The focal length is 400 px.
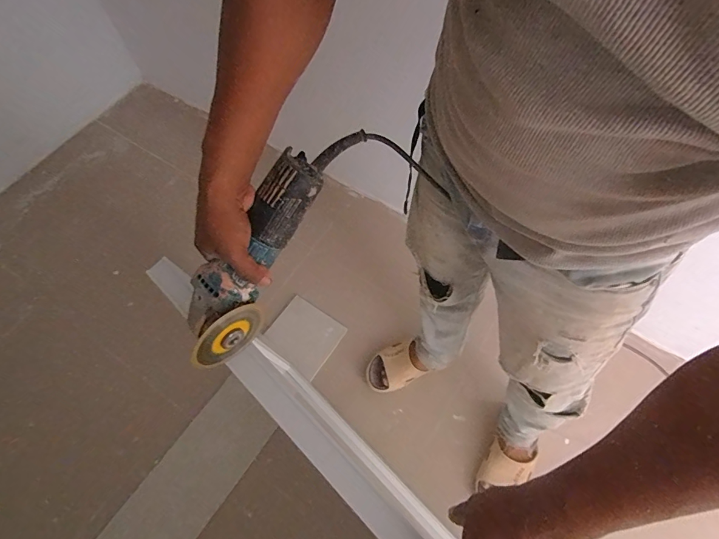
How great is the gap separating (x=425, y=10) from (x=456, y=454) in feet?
3.10

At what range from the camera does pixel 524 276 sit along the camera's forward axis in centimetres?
47.4

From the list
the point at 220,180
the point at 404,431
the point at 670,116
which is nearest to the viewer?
the point at 670,116

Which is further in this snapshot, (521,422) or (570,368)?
(521,422)

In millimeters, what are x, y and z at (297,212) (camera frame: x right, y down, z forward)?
(-69, -64, 445)

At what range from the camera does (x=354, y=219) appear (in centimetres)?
122.9

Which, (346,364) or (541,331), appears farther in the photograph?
(346,364)

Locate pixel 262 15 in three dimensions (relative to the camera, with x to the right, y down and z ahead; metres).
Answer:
(-0.080, -0.208, 0.328)

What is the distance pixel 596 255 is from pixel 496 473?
727mm

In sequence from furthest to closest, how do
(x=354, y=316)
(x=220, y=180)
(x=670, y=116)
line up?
(x=354, y=316)
(x=220, y=180)
(x=670, y=116)

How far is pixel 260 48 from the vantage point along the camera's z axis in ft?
1.13

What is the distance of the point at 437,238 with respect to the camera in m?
0.62

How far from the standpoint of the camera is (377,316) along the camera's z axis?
1.19 m

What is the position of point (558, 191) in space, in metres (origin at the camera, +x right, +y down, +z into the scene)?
(0.150, -0.059, 0.301)

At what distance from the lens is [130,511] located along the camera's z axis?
0.94m

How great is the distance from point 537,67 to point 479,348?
3.214ft

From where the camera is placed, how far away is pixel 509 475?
91.3 cm

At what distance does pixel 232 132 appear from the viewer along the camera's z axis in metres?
0.38

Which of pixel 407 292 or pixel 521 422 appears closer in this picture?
pixel 521 422

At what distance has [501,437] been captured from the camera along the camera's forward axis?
0.93 metres

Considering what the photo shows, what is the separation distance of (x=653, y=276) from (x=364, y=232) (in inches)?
34.55

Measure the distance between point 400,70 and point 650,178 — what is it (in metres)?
0.36

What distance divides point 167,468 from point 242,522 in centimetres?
22.8
